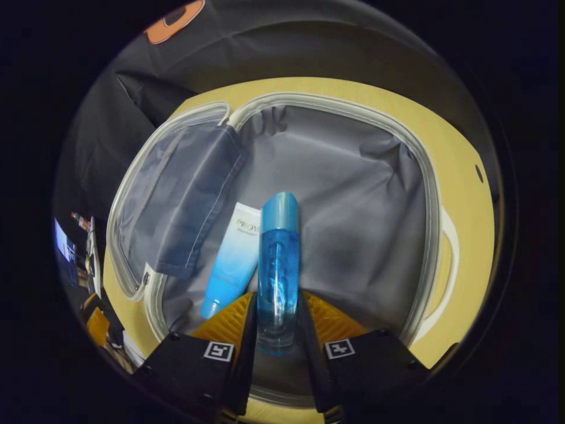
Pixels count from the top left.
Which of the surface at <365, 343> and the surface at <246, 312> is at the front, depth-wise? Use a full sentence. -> In this photo, of the surface at <365, 343> and the surface at <246, 312>, the one closer to the camera is the surface at <365, 343>.
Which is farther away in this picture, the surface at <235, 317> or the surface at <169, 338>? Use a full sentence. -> Of the surface at <235, 317> and the surface at <169, 338>, the one farther from the camera is the surface at <235, 317>.
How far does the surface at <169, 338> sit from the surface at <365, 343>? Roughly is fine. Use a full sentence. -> The surface at <169, 338> lies at a distance from the surface at <365, 343> of about 91 mm.
